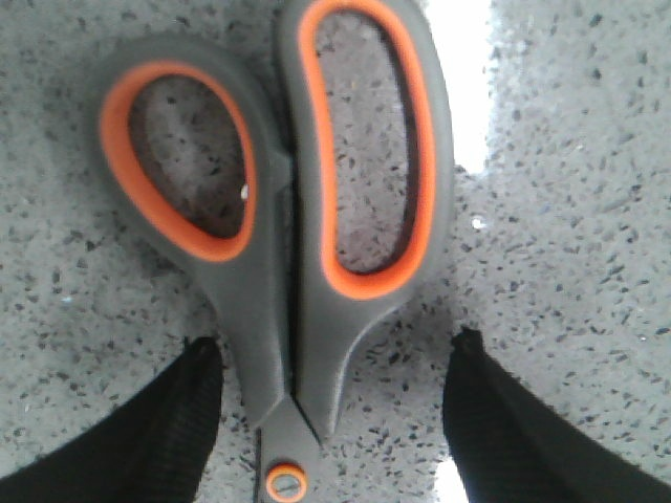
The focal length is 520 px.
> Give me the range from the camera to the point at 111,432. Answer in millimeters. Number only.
76
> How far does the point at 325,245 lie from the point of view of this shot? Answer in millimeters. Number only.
116
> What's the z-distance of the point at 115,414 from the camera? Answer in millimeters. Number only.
82
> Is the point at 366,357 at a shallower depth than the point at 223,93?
Nope
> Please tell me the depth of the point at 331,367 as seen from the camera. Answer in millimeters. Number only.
123
